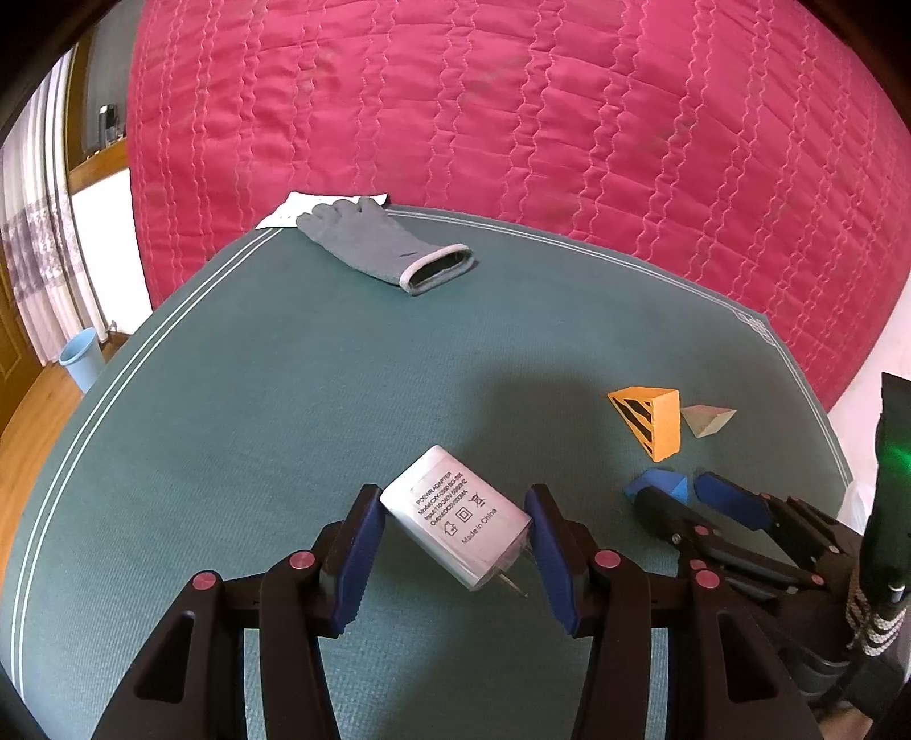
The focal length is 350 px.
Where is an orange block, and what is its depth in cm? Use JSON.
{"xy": [649, 412], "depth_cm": 18.9}
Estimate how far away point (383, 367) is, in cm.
21.3
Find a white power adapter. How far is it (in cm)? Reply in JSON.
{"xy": [470, 527], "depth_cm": 10.2}
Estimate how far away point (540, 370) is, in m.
0.23
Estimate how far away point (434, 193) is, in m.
0.40
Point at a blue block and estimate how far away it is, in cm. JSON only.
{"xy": [669, 481], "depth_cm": 16.5}
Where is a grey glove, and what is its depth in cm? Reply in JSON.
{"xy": [358, 235], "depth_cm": 29.3}
